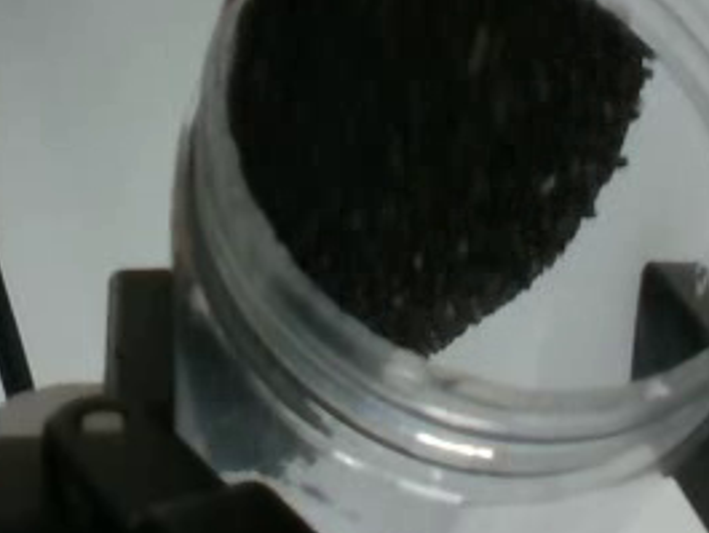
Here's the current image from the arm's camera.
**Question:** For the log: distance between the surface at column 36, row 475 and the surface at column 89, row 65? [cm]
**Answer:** 102.6 cm

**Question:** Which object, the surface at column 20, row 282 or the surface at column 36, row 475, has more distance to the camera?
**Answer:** the surface at column 20, row 282

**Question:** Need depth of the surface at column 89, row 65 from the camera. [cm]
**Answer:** 114.3 cm

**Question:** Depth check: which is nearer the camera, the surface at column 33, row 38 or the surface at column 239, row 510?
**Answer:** the surface at column 239, row 510

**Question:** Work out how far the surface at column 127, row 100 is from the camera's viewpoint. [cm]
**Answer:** 113.9 cm

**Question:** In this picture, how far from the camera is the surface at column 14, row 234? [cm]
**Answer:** 115.3 cm

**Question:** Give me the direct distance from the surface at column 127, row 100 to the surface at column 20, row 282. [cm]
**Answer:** 15.3 cm

